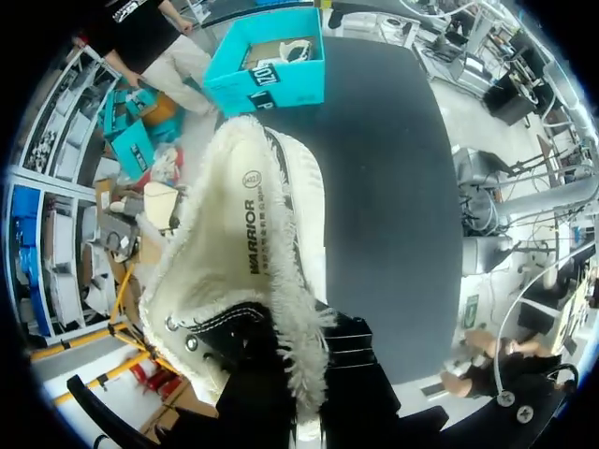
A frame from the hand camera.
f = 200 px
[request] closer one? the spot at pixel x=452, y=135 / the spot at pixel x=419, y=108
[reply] The spot at pixel x=419, y=108.
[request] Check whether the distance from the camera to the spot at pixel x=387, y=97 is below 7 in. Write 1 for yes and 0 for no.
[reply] 0
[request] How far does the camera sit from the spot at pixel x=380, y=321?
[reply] 16.5 in.
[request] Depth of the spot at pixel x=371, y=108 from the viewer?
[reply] 17.9 in.
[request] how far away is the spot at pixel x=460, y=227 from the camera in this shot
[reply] 16.8 in.
